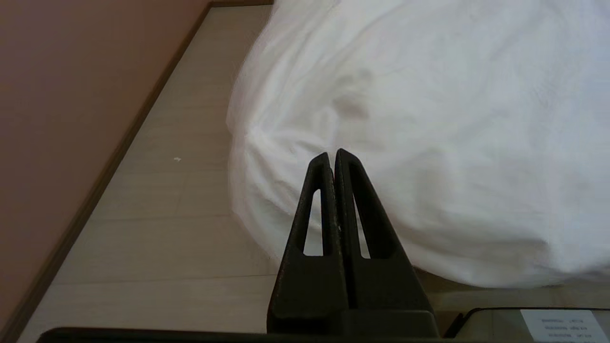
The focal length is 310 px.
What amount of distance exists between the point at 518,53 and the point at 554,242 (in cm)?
17.6

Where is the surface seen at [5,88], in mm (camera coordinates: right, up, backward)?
(-714, 209, -731)

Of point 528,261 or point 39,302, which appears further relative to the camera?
point 39,302

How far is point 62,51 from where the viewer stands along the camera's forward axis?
0.90 metres

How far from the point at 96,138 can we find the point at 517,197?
3.846 ft

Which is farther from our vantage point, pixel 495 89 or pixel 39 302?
pixel 39 302

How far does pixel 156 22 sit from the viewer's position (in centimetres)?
143.0

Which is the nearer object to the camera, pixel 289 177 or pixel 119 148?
pixel 289 177

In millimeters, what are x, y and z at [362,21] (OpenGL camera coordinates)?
(63, 172, -342)

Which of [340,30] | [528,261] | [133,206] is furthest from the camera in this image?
[133,206]

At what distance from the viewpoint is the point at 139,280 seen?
81.1 centimetres

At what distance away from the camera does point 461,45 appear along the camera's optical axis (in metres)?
0.30

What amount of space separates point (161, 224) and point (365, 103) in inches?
32.87

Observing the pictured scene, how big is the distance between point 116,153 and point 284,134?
1034 mm

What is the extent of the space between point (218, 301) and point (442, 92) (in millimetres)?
699

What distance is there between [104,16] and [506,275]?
136.5 centimetres

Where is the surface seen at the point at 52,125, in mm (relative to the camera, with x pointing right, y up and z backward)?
(-707, 141, -853)

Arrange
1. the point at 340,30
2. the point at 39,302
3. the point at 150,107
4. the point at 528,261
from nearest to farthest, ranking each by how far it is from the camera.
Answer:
1. the point at 528,261
2. the point at 340,30
3. the point at 39,302
4. the point at 150,107

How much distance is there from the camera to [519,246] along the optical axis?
0.24m

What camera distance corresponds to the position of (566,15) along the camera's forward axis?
1.002 feet

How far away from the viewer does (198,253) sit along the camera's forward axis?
85.4 cm

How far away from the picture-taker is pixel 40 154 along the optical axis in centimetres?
81.3

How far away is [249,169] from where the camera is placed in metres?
0.31
